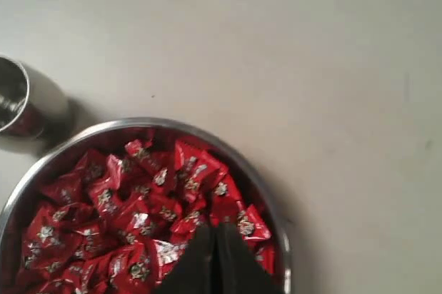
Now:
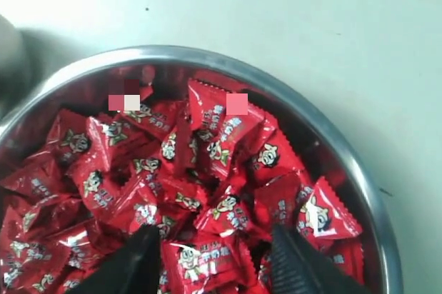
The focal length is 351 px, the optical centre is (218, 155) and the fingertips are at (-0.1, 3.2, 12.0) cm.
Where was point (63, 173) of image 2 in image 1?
[83, 190]
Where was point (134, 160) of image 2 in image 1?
[134, 185]
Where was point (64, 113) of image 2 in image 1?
[91, 151]
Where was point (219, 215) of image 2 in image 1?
[188, 220]
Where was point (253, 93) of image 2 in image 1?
[215, 152]
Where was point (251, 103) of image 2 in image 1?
[214, 157]
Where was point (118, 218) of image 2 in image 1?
[120, 219]
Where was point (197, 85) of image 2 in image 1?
[181, 143]
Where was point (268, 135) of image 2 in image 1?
[222, 177]
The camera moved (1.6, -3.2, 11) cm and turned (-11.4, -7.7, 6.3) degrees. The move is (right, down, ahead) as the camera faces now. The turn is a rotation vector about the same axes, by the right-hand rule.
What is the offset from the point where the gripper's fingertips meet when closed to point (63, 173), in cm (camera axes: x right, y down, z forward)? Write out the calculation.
Same point in image 1: (83, 190)
Lens distortion: small
Corrected for the turn = (83, 190) rotated by (11.4, 7.7, -6.3) degrees = (136, 131)
Parallax in x = 136 - 63 = 73 px
Pixels from centre = 136 - 218 = -82 px
Depth = (focal length · move right - pixels from centre · move ahead) / parallax = (351 · 1.6 - (-82) · 11) / 73 = (561.6 - (-902)) / 73 = 1463.6 / 73 = 20.0 cm
Right of the camera = (x - centre x) · depth / focal length = (63 - 218) · 20.0 / 351 = -8.8 cm
Down from the camera = (y - centre y) · depth / focal length = (173 - 155) · 20.0 / 351 = 1.0 cm
From the fingertips = (right, down, depth) - fingertips = (-8.8, 1.0, 20.0) - (-0.1, 3.2, 12.0) = (-8.7, -2.2, 8.0) cm
Is that point where the fingertips would close? no
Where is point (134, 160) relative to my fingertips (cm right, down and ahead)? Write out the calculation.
Same point in image 1: (134, 185)
Lens distortion: small
Corrected for the turn = (134, 185) rotated by (11.4, 7.7, -6.3) degrees = (183, 121)
Parallax in x = 183 - 134 = 49 px
Pixels from centre = 183 - 218 = -35 px
Depth = (focal length · move right - pixels from centre · move ahead) / parallax = (351 · 1.6 - (-35) · 11) / 49 = (561.6 - (-385)) / 49 = 946.6 / 49 = 19.3 cm
Right of the camera = (x - centre x) · depth / focal length = (134 - 218) · 19.3 / 351 = -4.6 cm
Down from the camera = (y - centre y) · depth / focal length = (160 - 155) · 19.3 / 351 = 0.3 cm
From the fingertips = (right, down, depth) - fingertips = (-4.6, 0.3, 19.3) - (-0.1, 3.2, 12.0) = (-4.5, -2.9, 7.3) cm
Is that point where the fingertips would close? no
